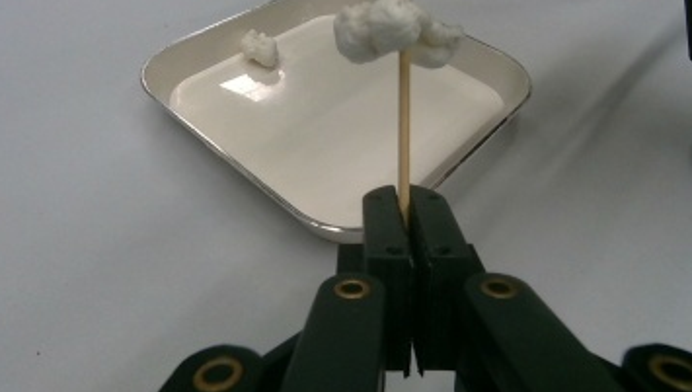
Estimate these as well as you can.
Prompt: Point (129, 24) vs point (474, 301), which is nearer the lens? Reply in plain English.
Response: Comparing how far point (129, 24) and point (474, 301) are from the camera, the nearer is point (474, 301).

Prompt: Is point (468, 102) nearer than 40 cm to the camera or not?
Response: Yep.

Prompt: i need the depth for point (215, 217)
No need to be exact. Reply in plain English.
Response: The distance between the lens and point (215, 217) is 17 cm.

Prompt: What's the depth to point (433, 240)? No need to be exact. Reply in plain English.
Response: Point (433, 240) appears at a camera distance of 8 cm.

